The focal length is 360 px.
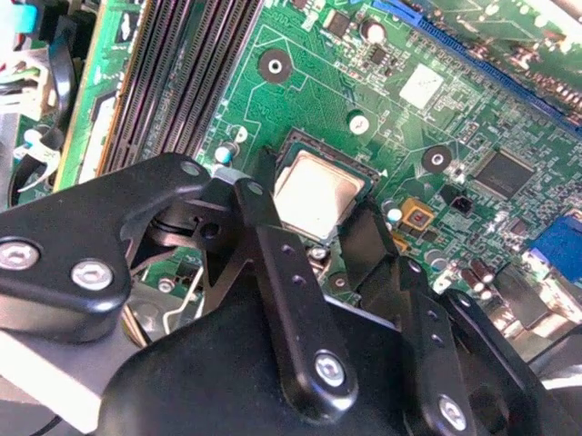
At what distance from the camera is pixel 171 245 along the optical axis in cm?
10.3

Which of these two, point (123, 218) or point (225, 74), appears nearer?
point (123, 218)

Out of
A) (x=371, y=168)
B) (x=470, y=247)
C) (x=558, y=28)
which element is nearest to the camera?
(x=558, y=28)

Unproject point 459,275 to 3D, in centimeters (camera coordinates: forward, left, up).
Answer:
(18.0, -8.5, -3.0)

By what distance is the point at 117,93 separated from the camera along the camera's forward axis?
12.4cm

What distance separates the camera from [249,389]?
2.33 inches

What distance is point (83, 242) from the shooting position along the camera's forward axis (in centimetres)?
6.6

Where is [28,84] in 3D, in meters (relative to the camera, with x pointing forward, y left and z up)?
(0.111, 0.082, 0.041)

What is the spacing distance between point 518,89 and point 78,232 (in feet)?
0.47

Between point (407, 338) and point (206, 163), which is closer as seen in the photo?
point (407, 338)

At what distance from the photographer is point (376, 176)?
151 mm

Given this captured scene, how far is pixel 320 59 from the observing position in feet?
0.43

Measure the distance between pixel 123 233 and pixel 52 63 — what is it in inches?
2.39

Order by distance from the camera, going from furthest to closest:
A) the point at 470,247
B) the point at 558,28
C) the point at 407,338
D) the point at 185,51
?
the point at 470,247 → the point at 185,51 → the point at 407,338 → the point at 558,28

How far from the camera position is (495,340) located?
4.11 inches

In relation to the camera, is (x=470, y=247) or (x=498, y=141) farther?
(x=470, y=247)

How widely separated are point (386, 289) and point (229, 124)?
8.6 cm

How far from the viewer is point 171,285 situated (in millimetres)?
183

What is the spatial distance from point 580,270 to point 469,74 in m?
0.09

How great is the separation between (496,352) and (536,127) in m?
0.09

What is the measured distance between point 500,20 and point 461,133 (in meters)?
0.07

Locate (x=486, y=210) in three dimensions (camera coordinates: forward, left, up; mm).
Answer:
(161, -88, 3)

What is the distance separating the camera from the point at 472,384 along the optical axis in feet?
0.33
